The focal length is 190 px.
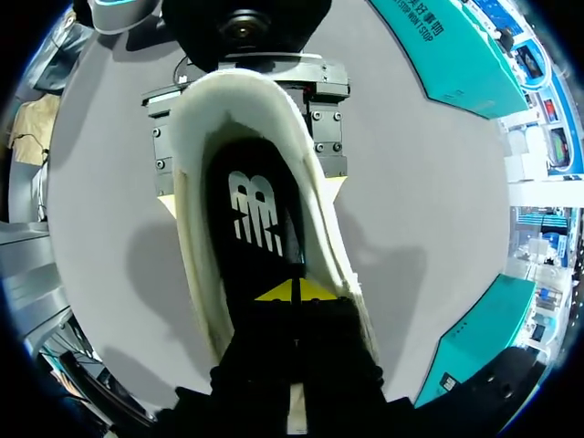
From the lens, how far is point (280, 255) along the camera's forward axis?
0.405ft

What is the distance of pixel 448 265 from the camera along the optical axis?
0.693ft

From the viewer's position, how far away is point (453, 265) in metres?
0.214

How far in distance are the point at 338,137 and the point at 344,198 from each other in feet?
0.242

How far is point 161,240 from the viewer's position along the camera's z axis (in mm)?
146

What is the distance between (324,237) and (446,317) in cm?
33.3

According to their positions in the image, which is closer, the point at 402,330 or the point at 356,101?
the point at 356,101

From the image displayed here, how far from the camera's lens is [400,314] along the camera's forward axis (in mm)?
196

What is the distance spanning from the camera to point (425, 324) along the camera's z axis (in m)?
0.208

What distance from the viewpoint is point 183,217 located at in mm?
70

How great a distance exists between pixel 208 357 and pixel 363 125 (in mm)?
307

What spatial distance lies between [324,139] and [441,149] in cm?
20.9

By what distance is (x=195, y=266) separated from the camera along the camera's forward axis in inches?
2.96

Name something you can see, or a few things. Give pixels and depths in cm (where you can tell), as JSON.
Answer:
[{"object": "white collar", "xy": [197, 247]}, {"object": "black insole", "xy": [255, 210], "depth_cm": 12.3}]

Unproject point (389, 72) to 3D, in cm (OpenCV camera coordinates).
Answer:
(12.4, -18.4, 18.8)

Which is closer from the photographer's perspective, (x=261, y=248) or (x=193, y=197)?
(x=193, y=197)

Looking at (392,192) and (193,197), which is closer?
(193,197)

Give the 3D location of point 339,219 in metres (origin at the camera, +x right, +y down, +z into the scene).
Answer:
(0.040, 0.009, 0.177)
